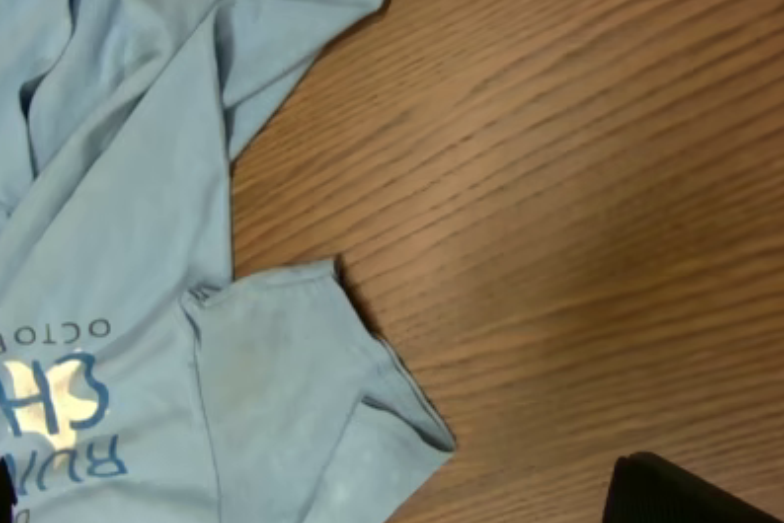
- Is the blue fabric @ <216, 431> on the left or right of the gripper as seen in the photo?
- Easy: left.
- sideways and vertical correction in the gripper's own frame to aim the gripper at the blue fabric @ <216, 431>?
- Shift 2.3 in left and 7.6 in down.
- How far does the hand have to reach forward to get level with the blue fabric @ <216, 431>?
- 9.4 in ahead.
